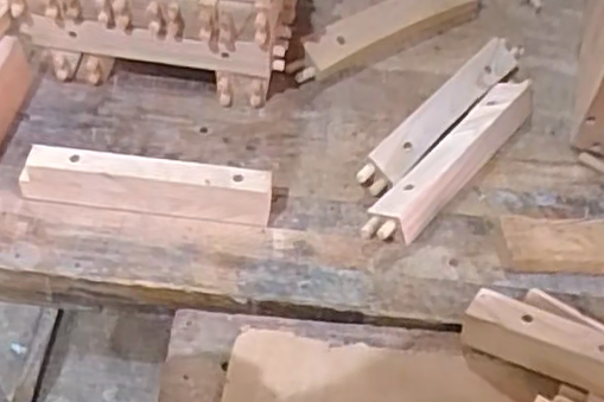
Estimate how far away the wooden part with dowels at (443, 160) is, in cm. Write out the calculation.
Endpoints: (531, 83), (376, 238)
Actual span ≈ 21.8 cm
Span in the image = √((531 - 376)² + (238 - 83)²) = 219 px
Focal length ≈ 760 px
Depth = focal length × actual span / span in the image = 760 × 21.8 / 219 = 75.7 cm
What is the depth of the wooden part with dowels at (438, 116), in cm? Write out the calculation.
Endpoints: (363, 185), (511, 47)
Actual span ≈ 21.2 cm
Span in the image = √((511 - 363)² + (185 - 47)²) = 202 px
Depth = focal length × actual span / span in the image = 760 × 21.2 / 202 = 79.8 cm
